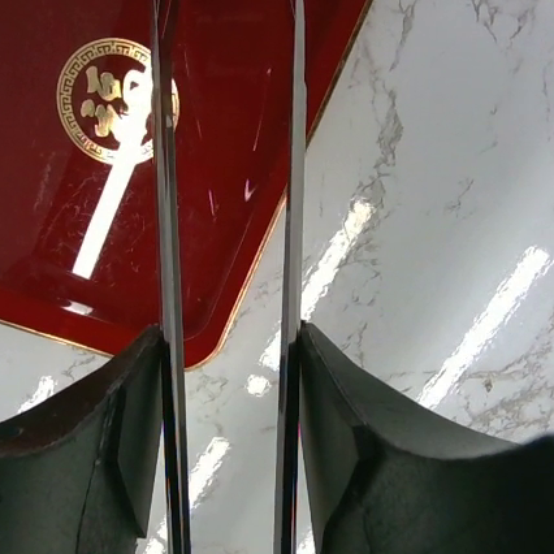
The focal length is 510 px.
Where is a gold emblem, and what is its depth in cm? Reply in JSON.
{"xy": [104, 111], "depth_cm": 23.3}
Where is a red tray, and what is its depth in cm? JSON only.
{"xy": [24, 120], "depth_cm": 23.5}
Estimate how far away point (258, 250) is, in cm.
25.7
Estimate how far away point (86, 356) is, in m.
0.290
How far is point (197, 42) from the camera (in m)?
0.222
